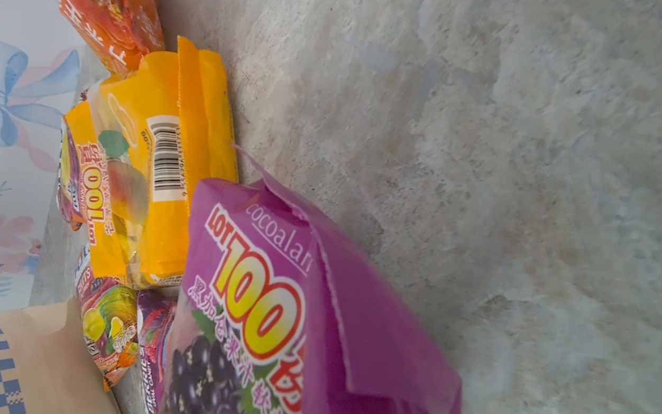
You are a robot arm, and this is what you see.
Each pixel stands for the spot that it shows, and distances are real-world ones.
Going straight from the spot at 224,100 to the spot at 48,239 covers 49.2 centimetres.
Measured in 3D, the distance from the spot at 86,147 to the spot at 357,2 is 23.9 centimetres.
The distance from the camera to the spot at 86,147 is 28.5 centimetres.
